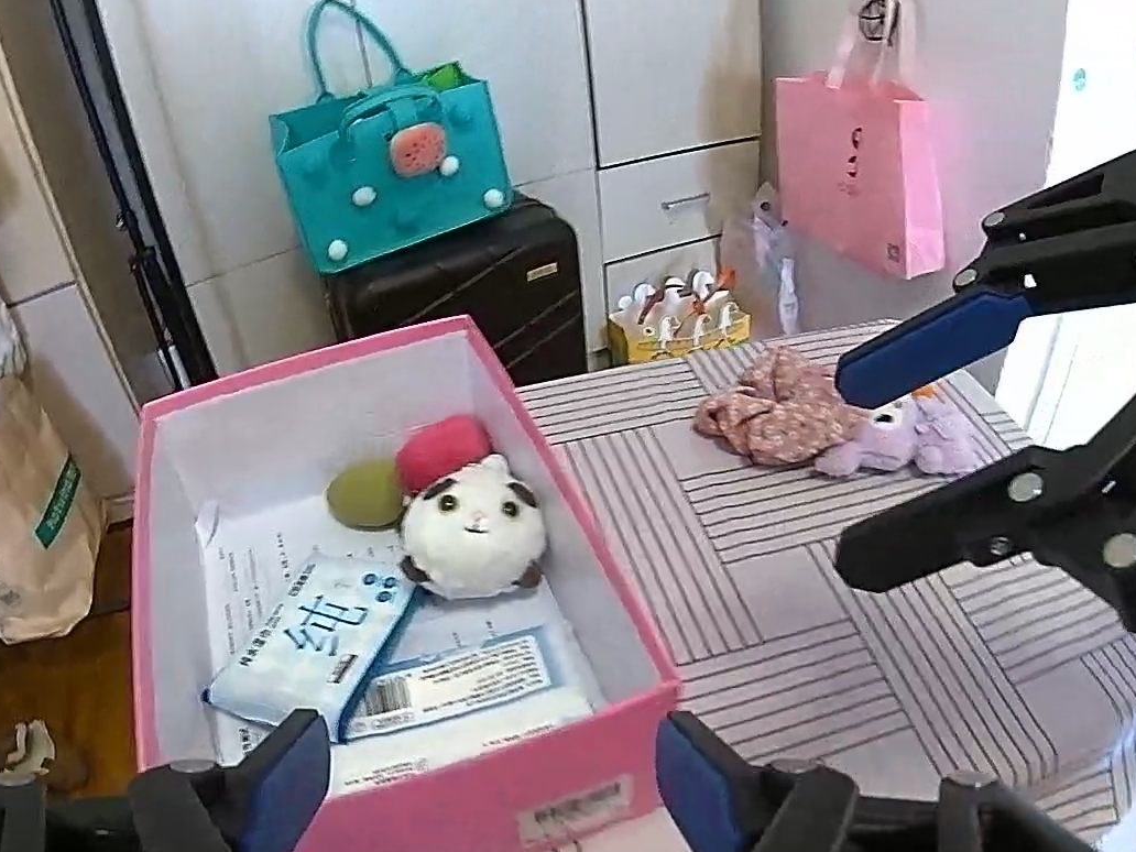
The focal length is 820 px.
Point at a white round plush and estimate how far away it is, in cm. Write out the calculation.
Location: (477, 535)
Edge pixels: (454, 474), (487, 596)
Apparent size = sqrt((487 - 454)^2 + (596 - 474)^2) = 126 px
Real size: about 6.5 cm
Depth = focal length * real size / apparent size = 820 * 6.5 / 126 = 42.3 cm
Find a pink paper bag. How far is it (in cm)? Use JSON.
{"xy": [855, 142], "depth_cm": 99.0}
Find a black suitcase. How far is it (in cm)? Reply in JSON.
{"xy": [508, 271], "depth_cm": 108.4}
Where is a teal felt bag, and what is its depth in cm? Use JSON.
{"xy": [391, 167], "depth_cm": 97.1}
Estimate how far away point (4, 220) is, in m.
1.054
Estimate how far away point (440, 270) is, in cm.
105.0
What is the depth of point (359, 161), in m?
0.948
